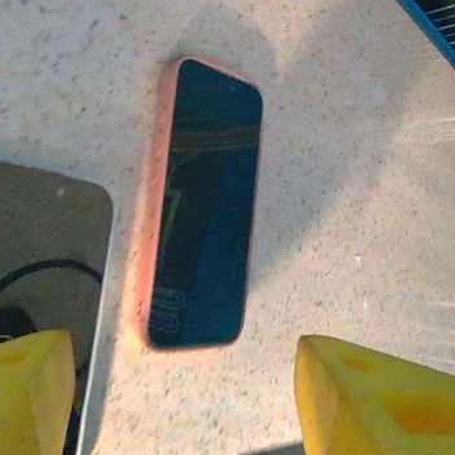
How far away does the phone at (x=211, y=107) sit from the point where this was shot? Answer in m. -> Its depth is about 0.270 m.
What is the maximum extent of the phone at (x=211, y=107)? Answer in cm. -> Around 14.7 cm long.
